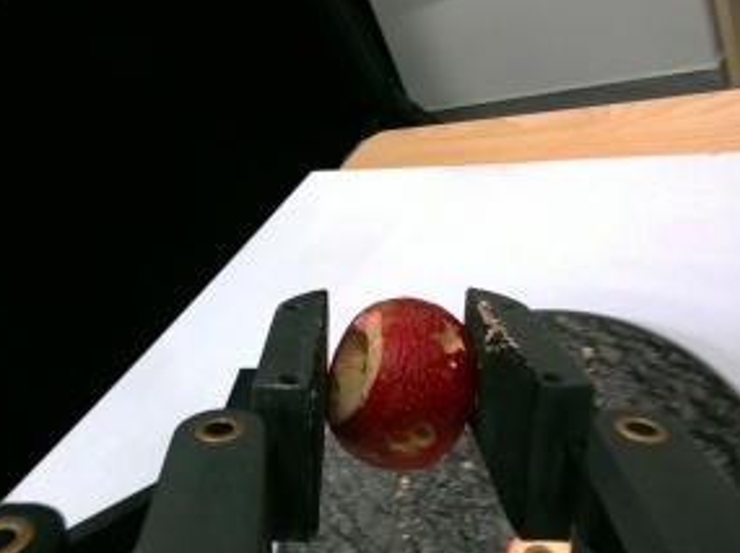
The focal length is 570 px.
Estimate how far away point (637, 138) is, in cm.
38.3
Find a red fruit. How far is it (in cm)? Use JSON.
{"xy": [401, 375], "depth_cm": 8.6}
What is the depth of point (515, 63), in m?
1.364
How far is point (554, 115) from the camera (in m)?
0.464
